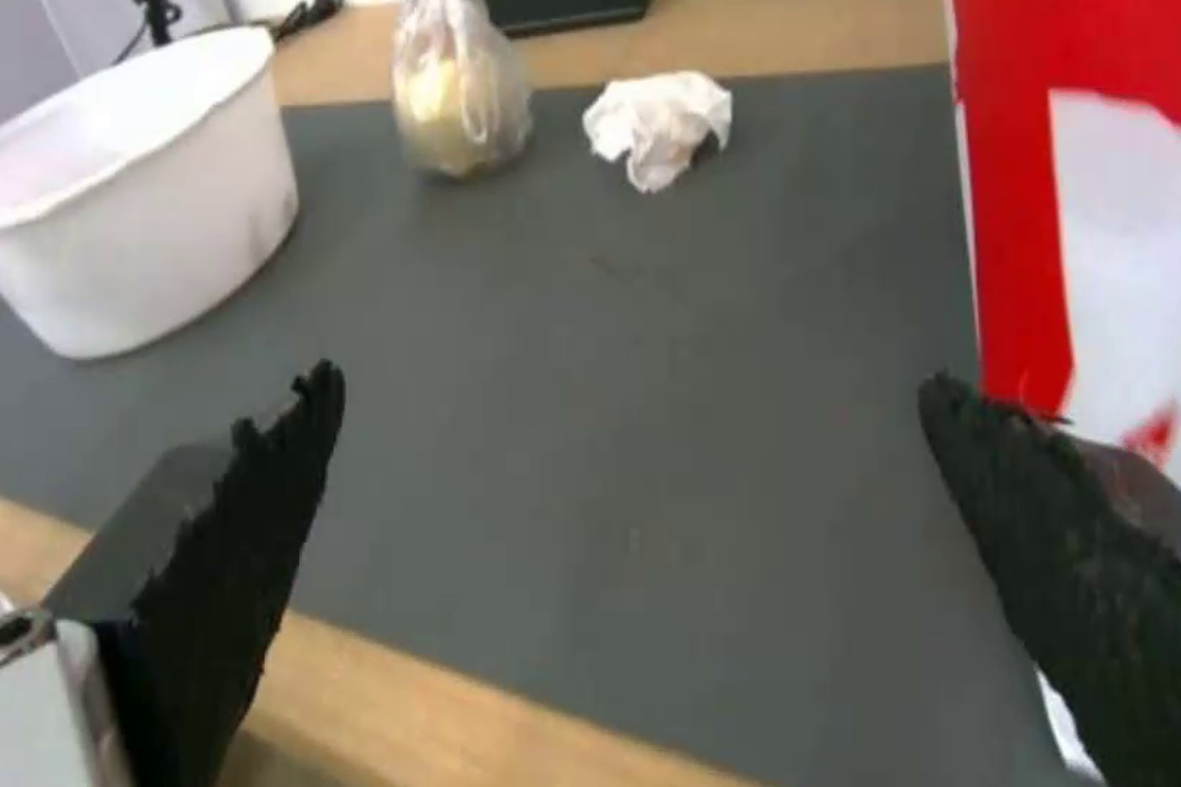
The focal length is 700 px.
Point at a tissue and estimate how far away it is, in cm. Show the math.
Location: (662, 127)
Edge pixels: (603, 159), (715, 82)
Size in pixels = √((715 − 603)² + (159 − 82)²) = 136 px
Physical size ≈ 8.5 cm
Depth = focal length × physical size / size in pixels = 700 × 8.5 / 136 = 43.8 cm
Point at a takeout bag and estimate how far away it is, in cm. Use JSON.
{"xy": [1121, 161], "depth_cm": 13.7}
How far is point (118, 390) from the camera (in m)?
0.417
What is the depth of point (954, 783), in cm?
19.6
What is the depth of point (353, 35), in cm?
83.3
